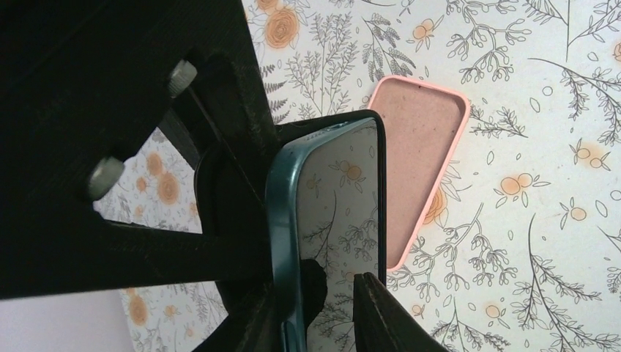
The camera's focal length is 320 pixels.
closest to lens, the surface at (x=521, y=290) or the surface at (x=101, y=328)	the surface at (x=521, y=290)
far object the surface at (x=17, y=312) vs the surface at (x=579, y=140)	the surface at (x=17, y=312)
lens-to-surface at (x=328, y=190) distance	9 cm
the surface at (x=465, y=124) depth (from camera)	24 cm
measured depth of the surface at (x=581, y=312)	21 cm
